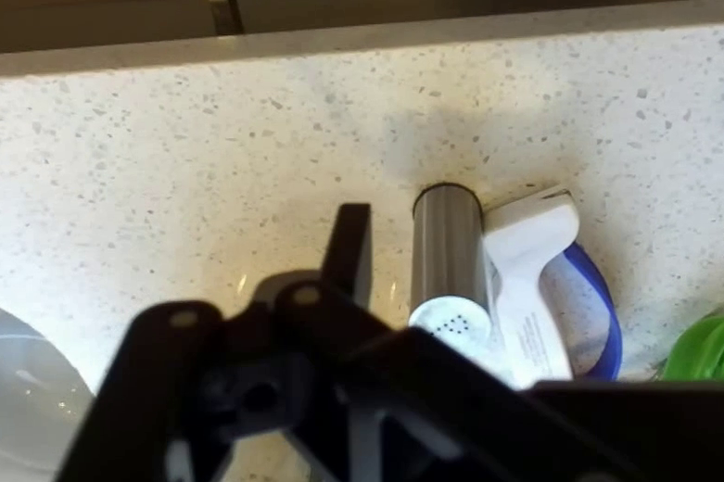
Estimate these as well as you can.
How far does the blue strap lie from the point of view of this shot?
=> About 0.356 meters
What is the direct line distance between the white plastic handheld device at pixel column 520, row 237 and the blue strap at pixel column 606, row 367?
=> About 0.096 meters
